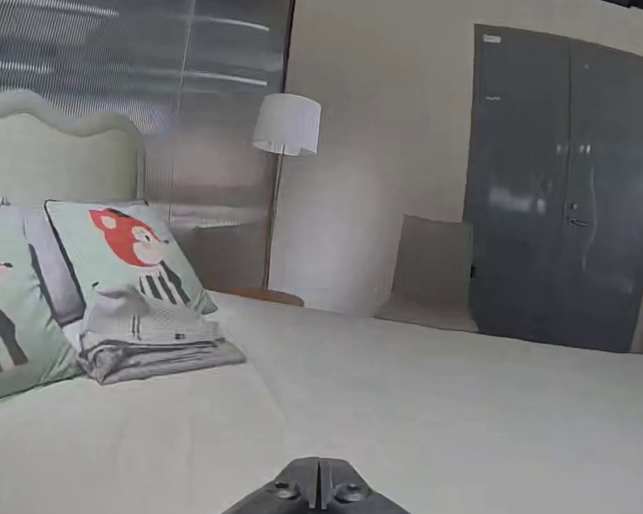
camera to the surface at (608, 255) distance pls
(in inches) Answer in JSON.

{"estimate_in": 90.6}

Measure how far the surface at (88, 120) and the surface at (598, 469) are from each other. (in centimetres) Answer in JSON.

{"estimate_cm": 166.1}

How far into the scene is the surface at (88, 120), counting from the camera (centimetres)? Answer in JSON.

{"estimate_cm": 120.3}

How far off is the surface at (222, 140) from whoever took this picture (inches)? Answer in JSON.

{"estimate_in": 85.8}

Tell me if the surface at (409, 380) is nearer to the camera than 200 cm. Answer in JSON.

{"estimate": true}

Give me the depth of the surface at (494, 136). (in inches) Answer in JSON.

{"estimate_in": 97.5}

